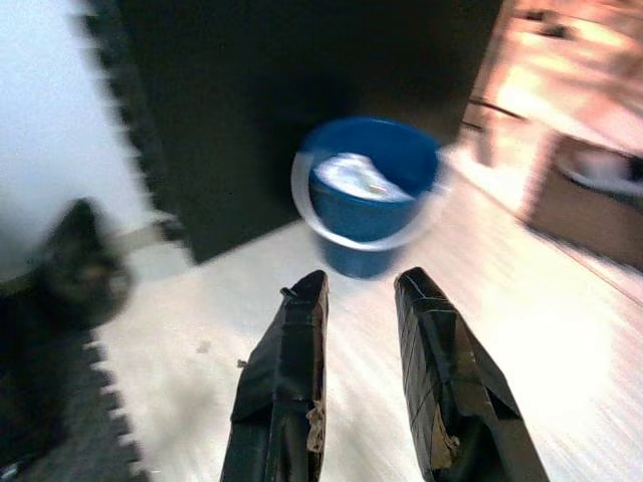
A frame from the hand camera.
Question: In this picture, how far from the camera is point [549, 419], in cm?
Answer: 75.6cm

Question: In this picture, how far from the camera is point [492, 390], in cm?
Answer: 6.6cm

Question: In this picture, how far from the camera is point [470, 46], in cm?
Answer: 90.3cm

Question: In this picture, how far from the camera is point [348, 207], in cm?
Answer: 79.0cm

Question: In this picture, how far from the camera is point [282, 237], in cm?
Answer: 102.6cm

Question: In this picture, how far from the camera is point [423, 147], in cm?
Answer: 91.6cm

